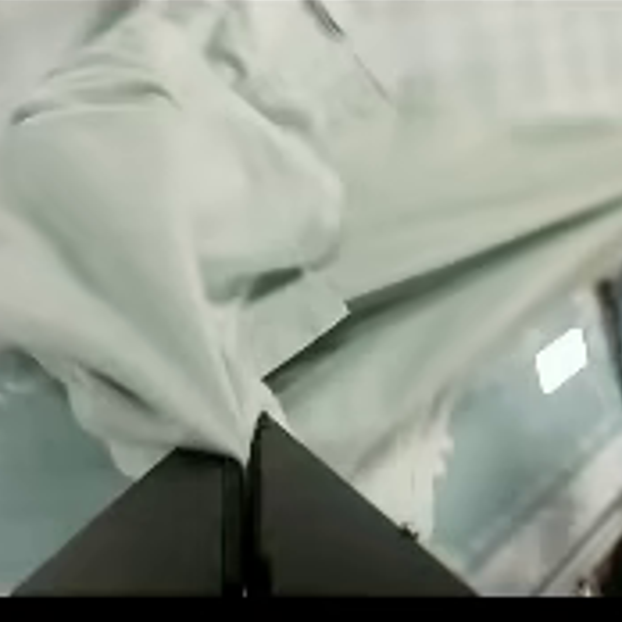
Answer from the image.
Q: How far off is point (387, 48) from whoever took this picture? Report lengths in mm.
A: 538mm
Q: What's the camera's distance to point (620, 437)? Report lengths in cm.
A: 75.5cm
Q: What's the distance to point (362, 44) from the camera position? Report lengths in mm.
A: 518mm
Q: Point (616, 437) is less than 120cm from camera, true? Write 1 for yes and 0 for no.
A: 1
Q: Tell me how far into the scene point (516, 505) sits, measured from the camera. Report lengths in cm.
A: 62.5cm
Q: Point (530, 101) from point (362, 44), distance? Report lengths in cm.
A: 20.7cm
